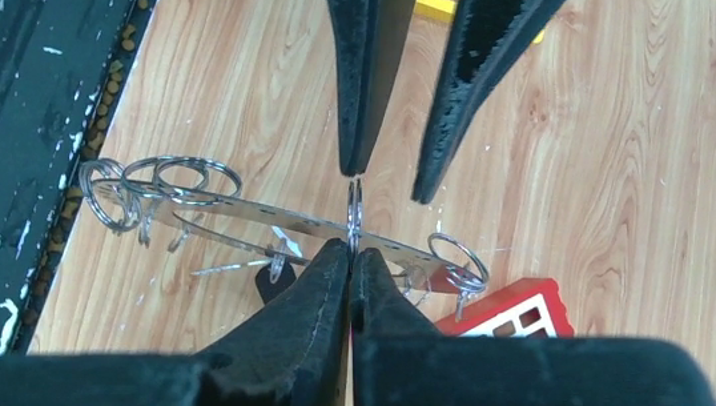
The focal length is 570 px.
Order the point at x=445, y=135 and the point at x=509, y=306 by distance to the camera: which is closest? the point at x=445, y=135
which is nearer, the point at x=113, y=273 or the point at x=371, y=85 the point at x=371, y=85
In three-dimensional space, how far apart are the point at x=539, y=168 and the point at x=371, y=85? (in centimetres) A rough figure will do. 32cm
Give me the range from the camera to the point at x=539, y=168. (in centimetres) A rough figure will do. 42cm
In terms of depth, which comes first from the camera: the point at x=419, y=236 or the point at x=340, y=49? the point at x=340, y=49
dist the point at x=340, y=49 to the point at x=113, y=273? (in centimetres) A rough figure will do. 24cm
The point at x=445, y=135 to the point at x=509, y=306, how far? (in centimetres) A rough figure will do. 26cm
